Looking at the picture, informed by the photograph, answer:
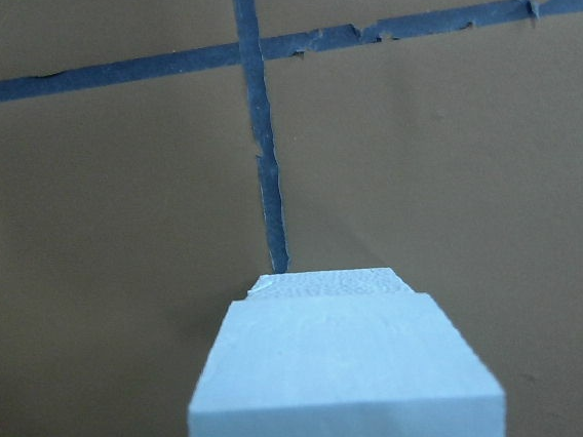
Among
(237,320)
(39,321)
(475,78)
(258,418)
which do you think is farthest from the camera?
(39,321)

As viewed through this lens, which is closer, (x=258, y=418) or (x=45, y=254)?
(x=258, y=418)

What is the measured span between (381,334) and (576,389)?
0.156 metres

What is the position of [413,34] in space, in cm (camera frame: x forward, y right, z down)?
(21.2, 5.5, -8.3)

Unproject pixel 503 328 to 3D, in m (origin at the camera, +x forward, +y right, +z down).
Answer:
(0.217, 0.097, 0.051)

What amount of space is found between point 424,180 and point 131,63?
0.476 feet

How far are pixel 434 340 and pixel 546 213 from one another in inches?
5.20

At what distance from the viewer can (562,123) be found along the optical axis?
210 mm

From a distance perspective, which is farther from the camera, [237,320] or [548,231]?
[548,231]

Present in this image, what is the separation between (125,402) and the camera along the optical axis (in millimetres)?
232

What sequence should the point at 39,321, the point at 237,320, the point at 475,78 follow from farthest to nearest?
the point at 39,321 → the point at 475,78 → the point at 237,320

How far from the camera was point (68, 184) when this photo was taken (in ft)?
0.747

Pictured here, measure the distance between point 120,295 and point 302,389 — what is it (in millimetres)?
157

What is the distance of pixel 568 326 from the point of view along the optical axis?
215 mm

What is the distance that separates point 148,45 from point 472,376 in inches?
7.74

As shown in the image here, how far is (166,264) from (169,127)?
6.4 cm

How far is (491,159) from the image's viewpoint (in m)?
0.213

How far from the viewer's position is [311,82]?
0.217 m

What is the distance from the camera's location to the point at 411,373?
9.9cm

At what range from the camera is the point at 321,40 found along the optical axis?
0.706ft

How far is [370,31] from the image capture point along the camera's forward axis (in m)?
0.213

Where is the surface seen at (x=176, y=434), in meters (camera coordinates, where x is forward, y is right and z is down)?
(0.231, -0.055, 0.103)
